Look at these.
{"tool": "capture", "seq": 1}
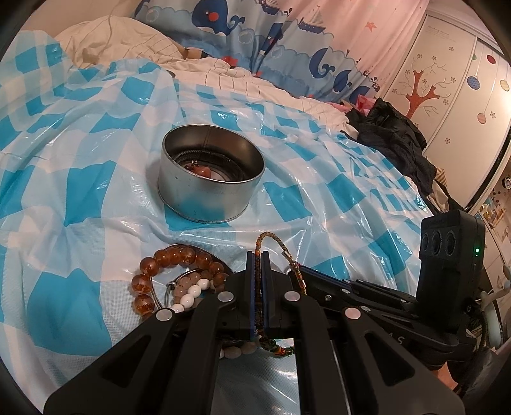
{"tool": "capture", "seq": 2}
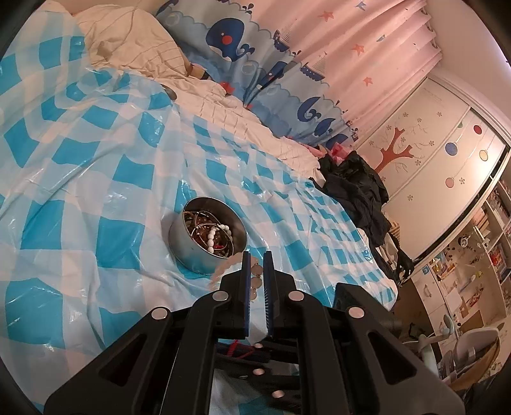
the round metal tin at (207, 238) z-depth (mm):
246
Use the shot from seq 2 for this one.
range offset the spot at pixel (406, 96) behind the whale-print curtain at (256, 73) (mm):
397
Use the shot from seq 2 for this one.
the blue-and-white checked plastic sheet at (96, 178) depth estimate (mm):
177
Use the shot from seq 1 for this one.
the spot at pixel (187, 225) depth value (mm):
160
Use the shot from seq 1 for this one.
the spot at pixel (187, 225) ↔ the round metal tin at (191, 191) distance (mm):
31
